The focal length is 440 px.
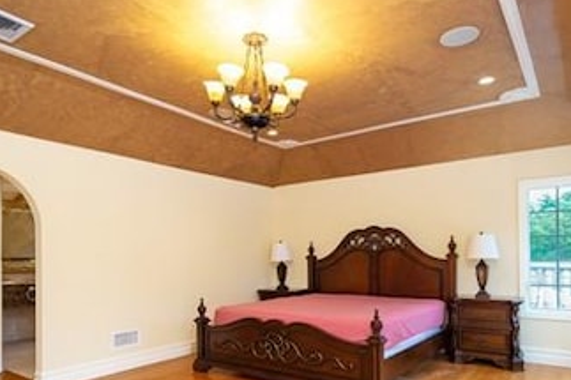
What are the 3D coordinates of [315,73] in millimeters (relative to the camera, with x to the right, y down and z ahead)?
(229, -904, 3785)

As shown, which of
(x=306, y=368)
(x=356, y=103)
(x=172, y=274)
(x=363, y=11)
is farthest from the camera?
(x=172, y=274)

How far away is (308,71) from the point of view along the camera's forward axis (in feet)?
12.3

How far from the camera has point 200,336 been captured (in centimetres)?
454

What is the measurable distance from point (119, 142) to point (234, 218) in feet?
7.12

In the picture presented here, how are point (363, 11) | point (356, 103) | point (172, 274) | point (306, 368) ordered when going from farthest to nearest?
point (172, 274)
point (356, 103)
point (306, 368)
point (363, 11)

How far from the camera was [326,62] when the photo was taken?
3.60 m

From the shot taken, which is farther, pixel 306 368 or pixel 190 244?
pixel 190 244

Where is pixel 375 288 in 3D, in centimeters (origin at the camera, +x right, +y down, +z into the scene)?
(118, 135, 580)

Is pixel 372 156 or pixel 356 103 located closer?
pixel 356 103

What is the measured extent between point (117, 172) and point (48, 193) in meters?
0.81

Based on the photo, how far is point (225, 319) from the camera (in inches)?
176

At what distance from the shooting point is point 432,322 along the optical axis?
15.3 feet

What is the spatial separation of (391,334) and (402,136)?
8.27ft

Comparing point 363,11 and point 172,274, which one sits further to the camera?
point 172,274

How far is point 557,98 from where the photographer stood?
4396 millimetres

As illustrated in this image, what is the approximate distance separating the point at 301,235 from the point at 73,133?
3.58m

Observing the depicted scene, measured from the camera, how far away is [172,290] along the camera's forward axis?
17.4 feet

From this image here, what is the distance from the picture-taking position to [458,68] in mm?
3726

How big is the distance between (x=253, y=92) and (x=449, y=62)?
1.57 meters

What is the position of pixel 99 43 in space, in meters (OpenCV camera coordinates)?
(-1.29, -0.98, 3.19)

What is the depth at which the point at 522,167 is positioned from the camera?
5235 millimetres

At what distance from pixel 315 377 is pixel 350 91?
102 inches
